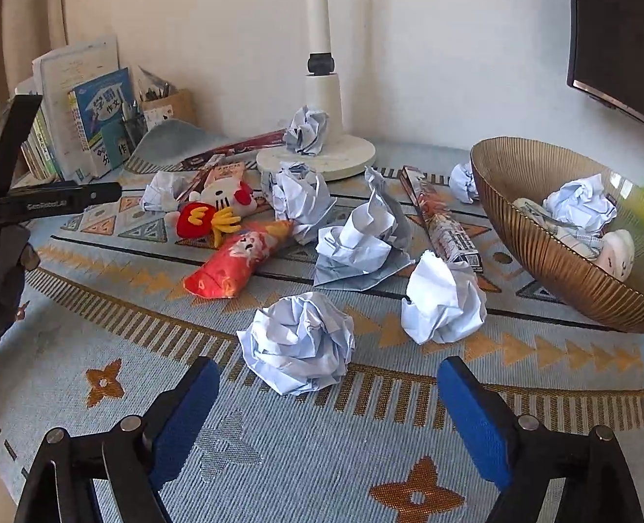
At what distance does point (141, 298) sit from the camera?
0.699 feet

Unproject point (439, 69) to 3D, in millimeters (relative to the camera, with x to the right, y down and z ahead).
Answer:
(164, -277, 343)

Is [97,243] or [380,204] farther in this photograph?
[97,243]

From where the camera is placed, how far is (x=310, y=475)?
4.53 inches

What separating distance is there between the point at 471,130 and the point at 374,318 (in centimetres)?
36.1

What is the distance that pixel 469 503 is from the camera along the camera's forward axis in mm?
94

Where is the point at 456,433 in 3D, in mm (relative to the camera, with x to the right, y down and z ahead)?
(68, 87, 124)

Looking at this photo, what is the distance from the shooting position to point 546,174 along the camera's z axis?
0.889 ft

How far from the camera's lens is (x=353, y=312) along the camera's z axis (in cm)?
19.2

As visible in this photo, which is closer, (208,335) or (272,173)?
(208,335)

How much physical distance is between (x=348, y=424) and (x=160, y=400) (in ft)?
0.315

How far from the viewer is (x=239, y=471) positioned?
11.7 centimetres

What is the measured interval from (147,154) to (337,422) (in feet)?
1.735

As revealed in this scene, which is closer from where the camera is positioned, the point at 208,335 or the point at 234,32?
the point at 208,335

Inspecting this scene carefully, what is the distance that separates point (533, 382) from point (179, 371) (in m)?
0.218

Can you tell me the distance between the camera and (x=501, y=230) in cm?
18.0

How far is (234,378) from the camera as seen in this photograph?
159mm
